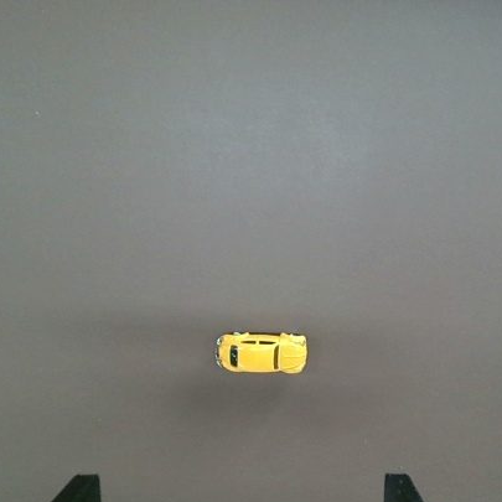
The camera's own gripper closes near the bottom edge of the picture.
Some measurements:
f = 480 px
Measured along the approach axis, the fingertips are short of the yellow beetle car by 39.5 centimeters.
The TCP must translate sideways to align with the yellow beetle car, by 2.9 centimeters left.
